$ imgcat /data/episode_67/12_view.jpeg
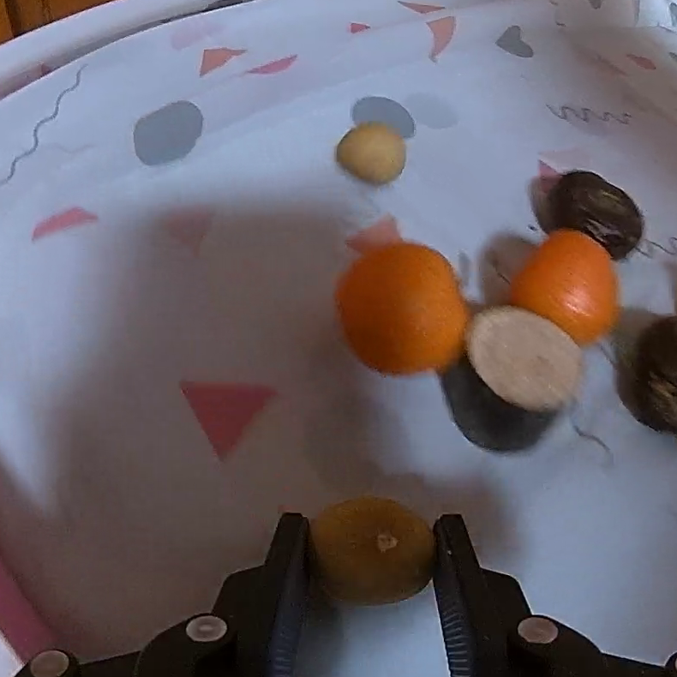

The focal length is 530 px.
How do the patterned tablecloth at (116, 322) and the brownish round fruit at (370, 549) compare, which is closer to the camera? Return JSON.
{"estimate": "brownish round fruit"}
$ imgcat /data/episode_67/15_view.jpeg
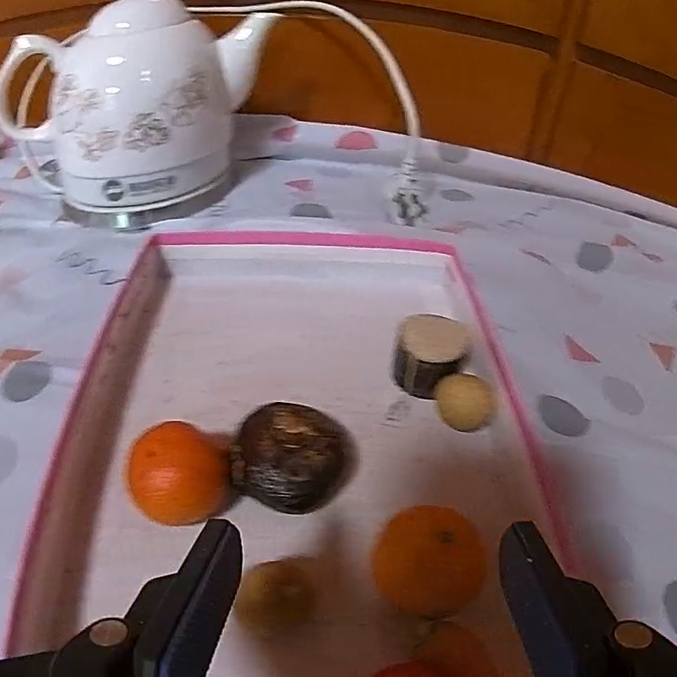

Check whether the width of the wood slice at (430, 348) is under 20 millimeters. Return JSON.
{"estimate": false}
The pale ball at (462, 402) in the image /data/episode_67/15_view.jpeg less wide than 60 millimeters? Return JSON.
{"estimate": true}
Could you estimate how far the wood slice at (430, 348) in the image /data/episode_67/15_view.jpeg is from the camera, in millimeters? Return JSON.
{"estimate_mm": 247}
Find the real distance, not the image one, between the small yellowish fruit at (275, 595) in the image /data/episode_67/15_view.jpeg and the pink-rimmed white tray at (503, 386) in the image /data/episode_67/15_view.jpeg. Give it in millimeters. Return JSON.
{"estimate_mm": 139}
